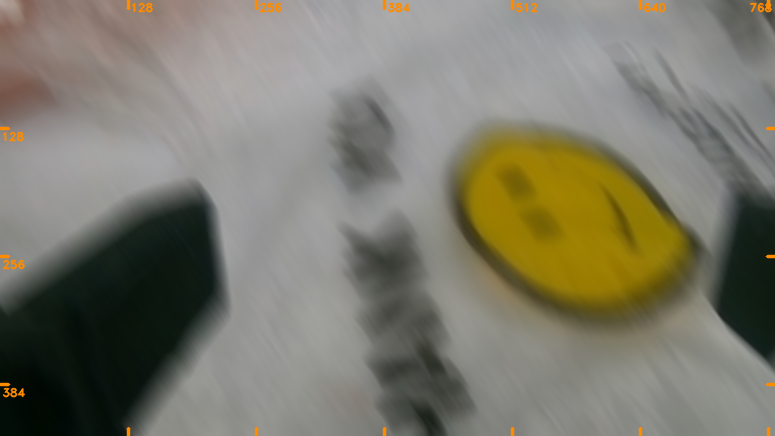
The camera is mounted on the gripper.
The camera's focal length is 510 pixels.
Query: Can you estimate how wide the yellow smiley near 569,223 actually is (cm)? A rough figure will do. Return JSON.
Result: {"answer_cm": 11}
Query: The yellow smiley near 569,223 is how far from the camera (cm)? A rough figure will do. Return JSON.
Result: {"answer_cm": 21}
